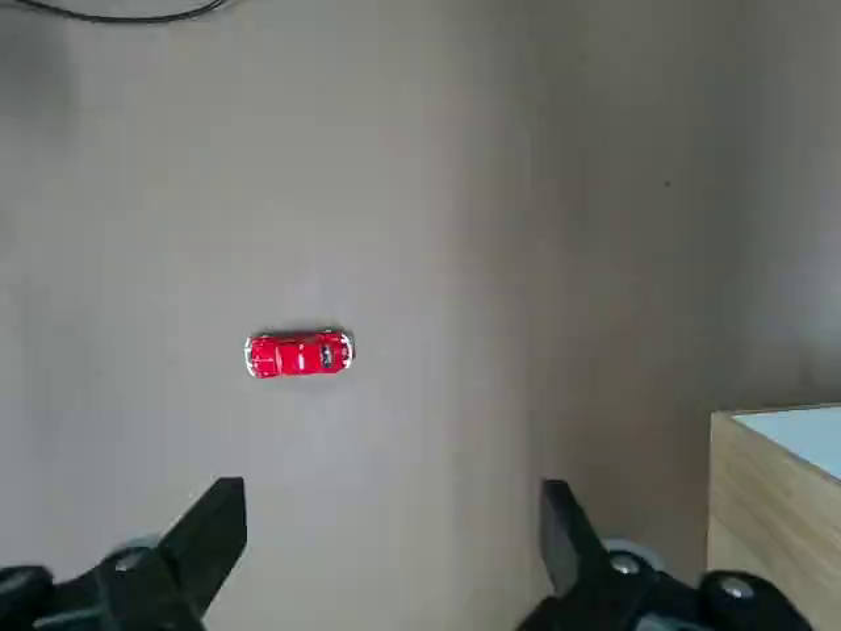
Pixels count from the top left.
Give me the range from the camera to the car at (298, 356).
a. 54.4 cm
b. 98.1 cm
a.
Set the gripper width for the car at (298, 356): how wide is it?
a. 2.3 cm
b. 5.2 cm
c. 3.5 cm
b.
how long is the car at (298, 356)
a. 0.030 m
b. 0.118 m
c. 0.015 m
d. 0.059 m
b.
